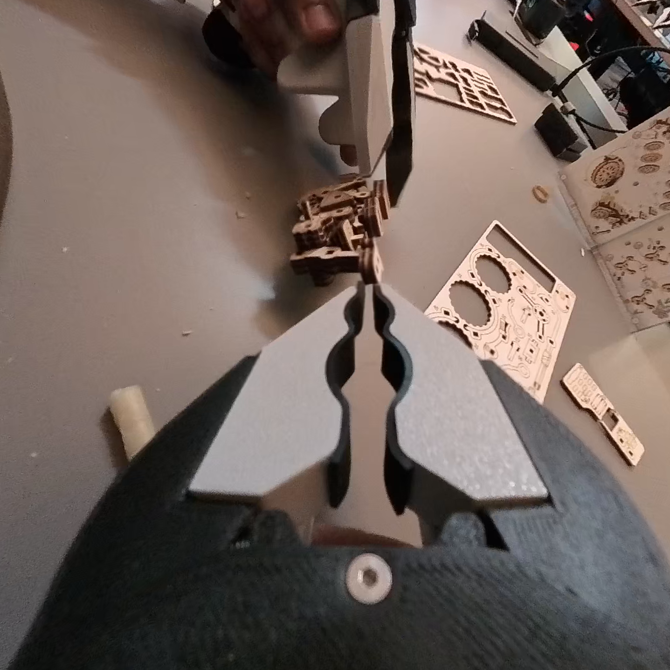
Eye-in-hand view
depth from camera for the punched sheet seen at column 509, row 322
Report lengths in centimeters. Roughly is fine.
~24 cm.

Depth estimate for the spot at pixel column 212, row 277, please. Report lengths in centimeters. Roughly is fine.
~18 cm.

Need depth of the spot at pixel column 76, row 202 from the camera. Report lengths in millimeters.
~170 mm.

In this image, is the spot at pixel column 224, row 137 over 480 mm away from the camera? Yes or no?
No.

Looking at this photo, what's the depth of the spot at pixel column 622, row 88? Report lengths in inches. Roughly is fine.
~64 in.

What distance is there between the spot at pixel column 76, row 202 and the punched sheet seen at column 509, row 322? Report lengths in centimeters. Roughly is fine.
~24 cm.

